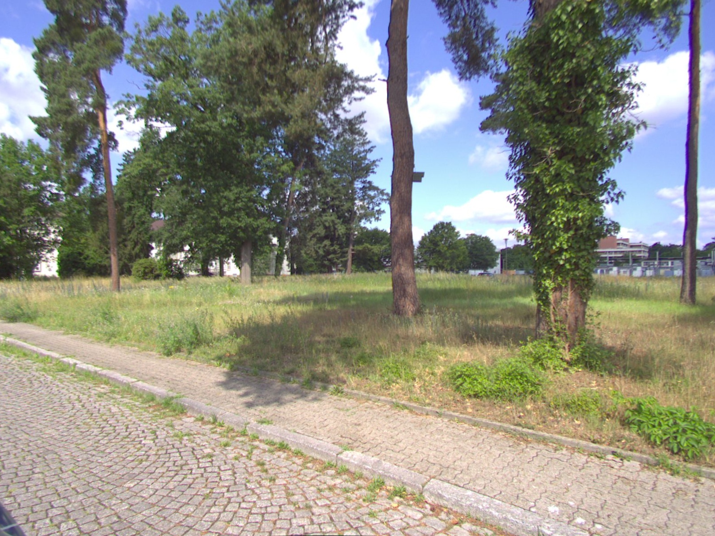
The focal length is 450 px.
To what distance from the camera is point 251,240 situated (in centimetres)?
4106

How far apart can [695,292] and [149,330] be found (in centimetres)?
1783

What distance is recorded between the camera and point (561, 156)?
17.5ft

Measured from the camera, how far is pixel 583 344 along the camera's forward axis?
5755 mm

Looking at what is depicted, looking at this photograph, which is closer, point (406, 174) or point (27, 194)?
point (406, 174)

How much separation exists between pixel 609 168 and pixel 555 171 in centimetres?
63

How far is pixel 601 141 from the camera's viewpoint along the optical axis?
530cm

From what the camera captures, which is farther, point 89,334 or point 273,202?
point 273,202

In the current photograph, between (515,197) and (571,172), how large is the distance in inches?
34.4

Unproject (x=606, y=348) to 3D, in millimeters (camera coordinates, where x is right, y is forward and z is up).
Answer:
(2970, 5587, -940)

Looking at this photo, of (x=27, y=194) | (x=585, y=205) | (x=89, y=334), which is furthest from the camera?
(x=27, y=194)

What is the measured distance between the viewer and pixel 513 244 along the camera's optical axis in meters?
6.06

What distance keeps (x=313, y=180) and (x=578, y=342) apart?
158 ft

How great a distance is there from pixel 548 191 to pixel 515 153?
0.65 m

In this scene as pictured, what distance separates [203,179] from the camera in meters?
42.4

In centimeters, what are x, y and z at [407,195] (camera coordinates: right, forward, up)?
(131, 1195, 188)

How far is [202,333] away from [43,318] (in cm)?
856

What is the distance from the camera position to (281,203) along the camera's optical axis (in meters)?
42.6

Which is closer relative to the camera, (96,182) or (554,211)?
(554,211)

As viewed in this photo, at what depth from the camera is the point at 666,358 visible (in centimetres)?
600

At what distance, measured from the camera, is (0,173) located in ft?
158

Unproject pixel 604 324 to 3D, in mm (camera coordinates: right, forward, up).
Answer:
(3056, 5782, -679)

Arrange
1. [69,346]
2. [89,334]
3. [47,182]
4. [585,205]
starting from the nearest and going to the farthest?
[585,205]
[69,346]
[89,334]
[47,182]
